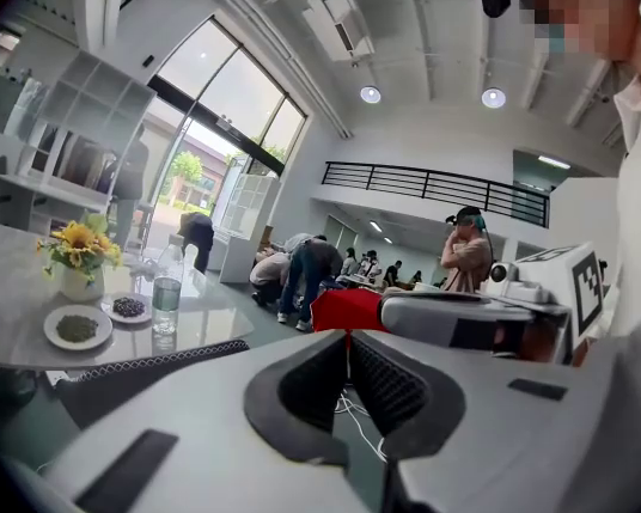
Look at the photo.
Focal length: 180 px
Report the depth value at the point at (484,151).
The depth is 304.2 centimetres.
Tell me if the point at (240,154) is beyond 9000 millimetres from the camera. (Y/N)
N.
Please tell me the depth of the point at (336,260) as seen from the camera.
Estimated at 219.5 centimetres.
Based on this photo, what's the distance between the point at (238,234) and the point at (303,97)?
~405.0 centimetres
